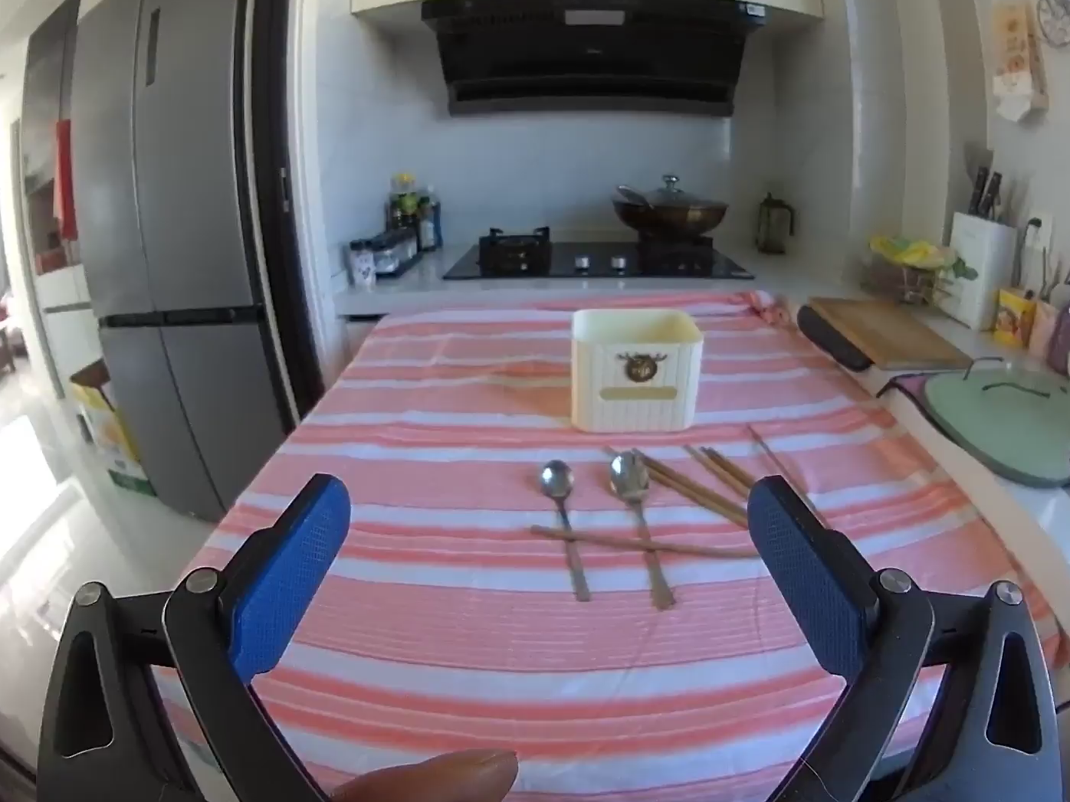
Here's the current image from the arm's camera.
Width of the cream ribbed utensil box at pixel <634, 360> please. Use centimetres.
15.6 centimetres.
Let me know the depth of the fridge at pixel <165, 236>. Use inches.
36.2 inches.
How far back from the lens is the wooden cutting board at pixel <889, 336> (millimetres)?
659 millimetres.
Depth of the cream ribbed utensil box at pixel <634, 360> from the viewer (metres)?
0.551 metres.
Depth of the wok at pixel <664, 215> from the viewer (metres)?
1.106 metres.
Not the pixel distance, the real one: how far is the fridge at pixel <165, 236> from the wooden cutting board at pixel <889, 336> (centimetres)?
163.0 centimetres.
